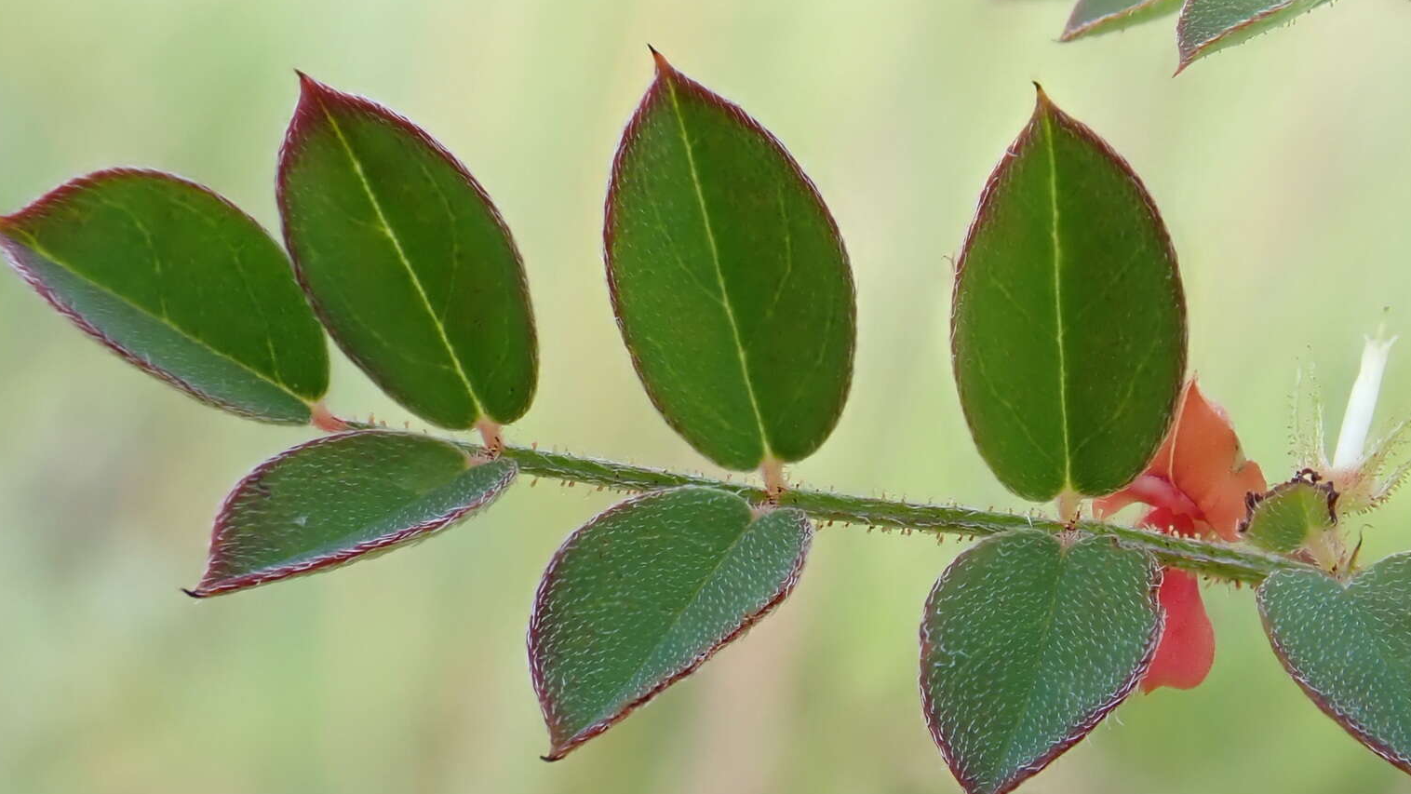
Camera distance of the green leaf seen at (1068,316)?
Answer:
Approximately 4.9 cm.
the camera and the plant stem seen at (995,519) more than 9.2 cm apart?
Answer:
Nope.
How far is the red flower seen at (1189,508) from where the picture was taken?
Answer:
Approximately 5.8 cm.
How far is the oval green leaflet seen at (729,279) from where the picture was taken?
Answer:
Approximately 5.1 cm.
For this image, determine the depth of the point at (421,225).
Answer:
Approximately 5.2 cm.
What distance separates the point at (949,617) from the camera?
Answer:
Approximately 4.9 cm.
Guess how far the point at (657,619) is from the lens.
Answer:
Approximately 4.9 cm.
